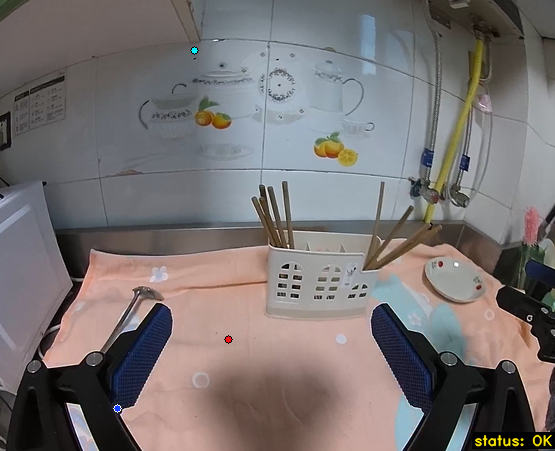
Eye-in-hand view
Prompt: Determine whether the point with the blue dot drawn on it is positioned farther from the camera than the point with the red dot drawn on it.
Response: No

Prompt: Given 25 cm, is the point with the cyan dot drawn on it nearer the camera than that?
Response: No

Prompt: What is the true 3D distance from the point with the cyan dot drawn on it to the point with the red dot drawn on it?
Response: About 49.9 cm, straight-line.

